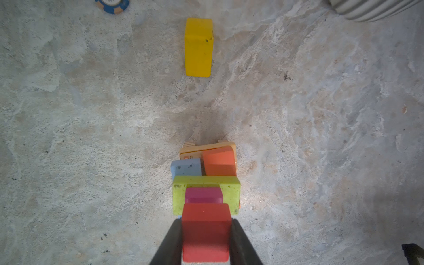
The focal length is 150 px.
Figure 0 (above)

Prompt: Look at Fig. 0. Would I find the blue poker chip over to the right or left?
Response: left

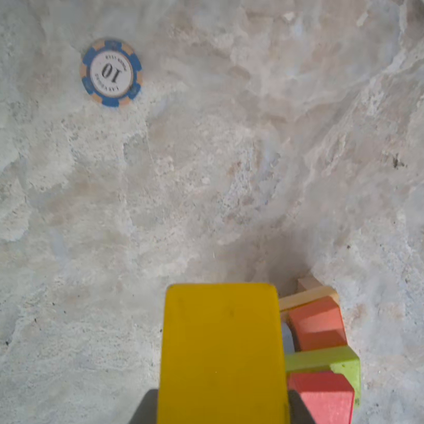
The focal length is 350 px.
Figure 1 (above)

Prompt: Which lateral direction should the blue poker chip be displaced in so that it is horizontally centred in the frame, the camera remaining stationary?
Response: right

